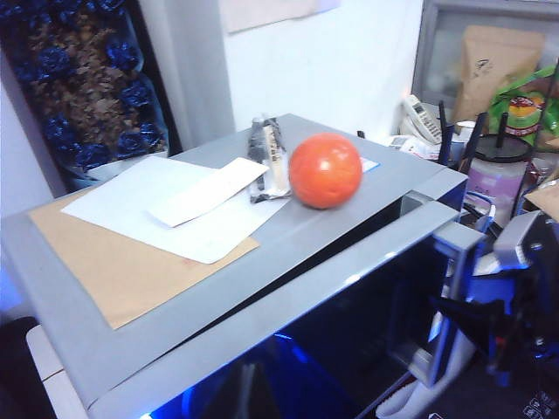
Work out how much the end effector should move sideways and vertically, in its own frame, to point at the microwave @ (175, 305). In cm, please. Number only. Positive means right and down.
-8.1, +14.1
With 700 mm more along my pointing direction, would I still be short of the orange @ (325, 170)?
no
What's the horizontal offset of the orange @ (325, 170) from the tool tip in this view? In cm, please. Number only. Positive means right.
+4.3
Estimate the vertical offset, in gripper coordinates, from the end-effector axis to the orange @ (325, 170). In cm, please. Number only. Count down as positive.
+7.0
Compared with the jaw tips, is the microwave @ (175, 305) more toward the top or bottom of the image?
top
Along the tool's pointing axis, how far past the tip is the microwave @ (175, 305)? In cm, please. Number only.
17.5
